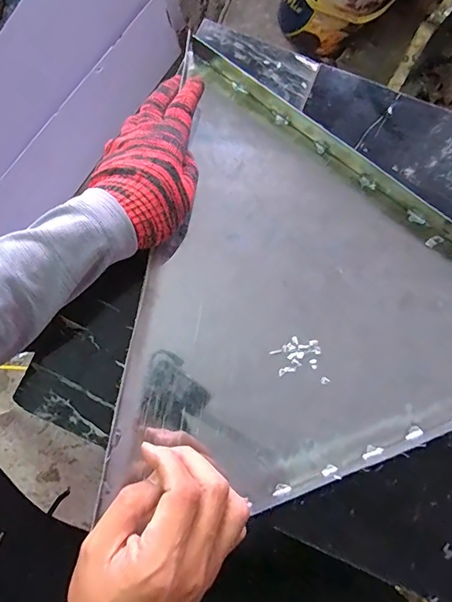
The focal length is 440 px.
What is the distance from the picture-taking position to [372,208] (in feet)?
1.369

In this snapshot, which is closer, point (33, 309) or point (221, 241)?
point (33, 309)

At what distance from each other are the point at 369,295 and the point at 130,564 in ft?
0.902

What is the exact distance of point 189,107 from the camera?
0.361 meters

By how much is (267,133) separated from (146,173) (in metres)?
0.151

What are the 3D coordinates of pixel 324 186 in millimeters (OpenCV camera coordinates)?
(91, -109, 413)

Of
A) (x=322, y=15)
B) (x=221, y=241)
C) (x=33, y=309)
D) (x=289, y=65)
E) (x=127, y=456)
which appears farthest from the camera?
(x=322, y=15)

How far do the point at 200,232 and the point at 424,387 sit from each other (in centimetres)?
23.0

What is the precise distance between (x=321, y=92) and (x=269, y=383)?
0.287 meters

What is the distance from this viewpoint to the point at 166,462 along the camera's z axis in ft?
0.963

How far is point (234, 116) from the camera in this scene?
41.4 cm

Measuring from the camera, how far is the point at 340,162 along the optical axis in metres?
0.418

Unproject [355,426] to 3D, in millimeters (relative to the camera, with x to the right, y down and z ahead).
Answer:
(103, 100, 384)

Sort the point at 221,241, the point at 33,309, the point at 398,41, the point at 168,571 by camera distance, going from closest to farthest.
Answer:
the point at 168,571
the point at 33,309
the point at 221,241
the point at 398,41

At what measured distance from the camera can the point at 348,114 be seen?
43.3 cm

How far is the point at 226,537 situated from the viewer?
30.1 centimetres

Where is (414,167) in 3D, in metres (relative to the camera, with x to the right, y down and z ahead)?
(0.179, -0.129, 0.430)

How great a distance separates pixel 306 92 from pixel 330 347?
25.0 cm

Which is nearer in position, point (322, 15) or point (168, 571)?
point (168, 571)

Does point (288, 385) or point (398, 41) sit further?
point (398, 41)

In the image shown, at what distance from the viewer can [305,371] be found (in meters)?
0.383

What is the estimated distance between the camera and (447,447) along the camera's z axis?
0.394 meters

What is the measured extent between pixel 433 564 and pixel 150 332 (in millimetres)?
281
